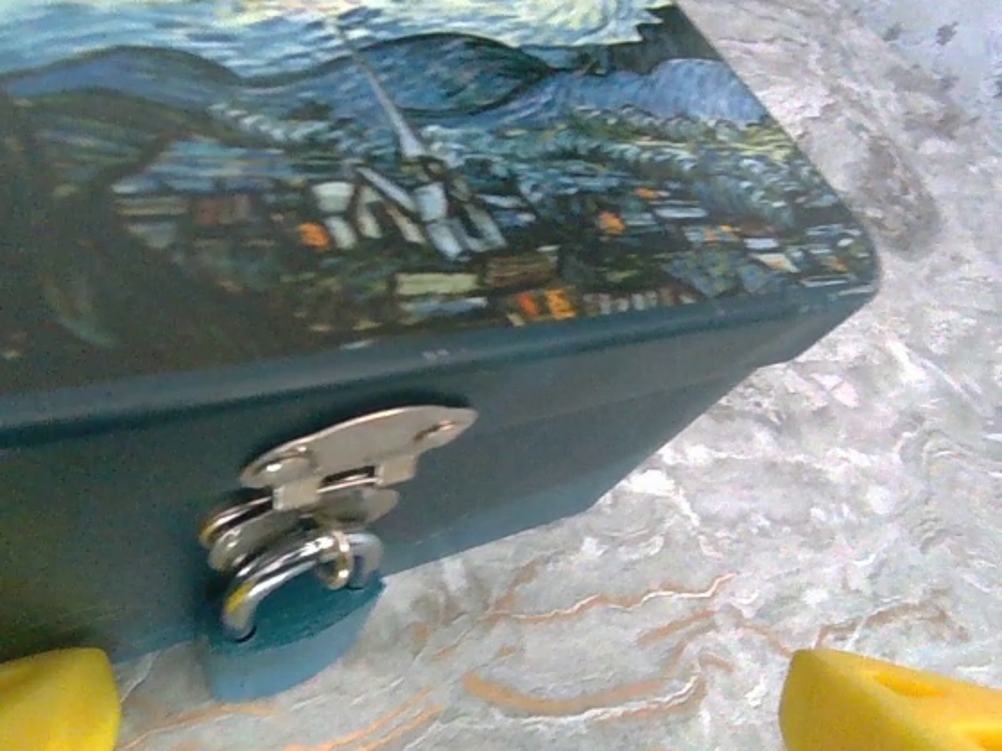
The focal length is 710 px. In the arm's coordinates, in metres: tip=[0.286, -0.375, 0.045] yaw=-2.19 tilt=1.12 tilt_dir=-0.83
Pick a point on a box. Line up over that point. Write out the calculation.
Box: at (395, 264)
Where the gripper would land: (382, 734)
Error right in the picture ≈ -0.025 m
Error up in the picture ≈ 0.023 m
Picture right, in the arm's axes = (cos(yaw), sin(yaw)) = (cos(-2.19), sin(-2.19)) = (-0.580, -0.814)
Picture up, in the arm's axes = (-sin(yaw), cos(yaw)) = (0.814, -0.580)
Move = error right * picture right + error up * picture up = -0.025 * (-0.580, -0.814) + 0.023 * (0.814, -0.580) = (0.033, 0.007) m
Target = tip + move = (0.286, -0.375) + (0.033, 0.007) = (0.319, -0.368) m
Length of the move = sqrt(0.033^2 + 0.007^2) = 0.034 m
Lined up to begin with (within 0.02 m)? 0.034 >= 0.02, so no
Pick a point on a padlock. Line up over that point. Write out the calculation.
Padlock: at (294, 646)
Where the gripper would land: (382, 734)
Error right in the picture ≈ -0.020 m
Error up in the picture ≈ 0.005 m
Picture right, in the arm's axes = (cos(yaw), sin(yaw)) = (cos(-2.19), sin(-2.19)) = (-0.580, -0.814)
Picture up, in the arm's axes = (-sin(yaw), cos(yaw)) = (0.814, -0.580)
Move = error right * picture right + error up * picture up = -0.020 * (-0.580, -0.814) + 0.005 * (0.814, -0.580) = (0.016, 0.013) m
Target = tip + move = (0.286, -0.375) + (0.016, 0.013) = (0.302, -0.362) m
Length of the move = sqrt(0.016^2 + 0.013^2) = 0.021 m
Lined up to begin with (within 0.02 m)? 0.021 >= 0.02, so no
